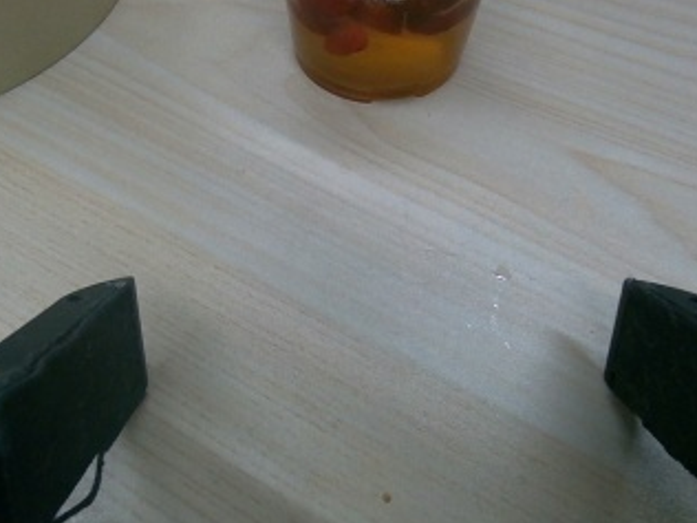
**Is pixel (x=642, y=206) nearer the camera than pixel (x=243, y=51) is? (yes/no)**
yes

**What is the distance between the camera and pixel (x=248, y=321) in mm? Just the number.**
102

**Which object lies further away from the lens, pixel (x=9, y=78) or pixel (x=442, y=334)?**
pixel (x=9, y=78)

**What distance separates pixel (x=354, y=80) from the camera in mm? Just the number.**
125

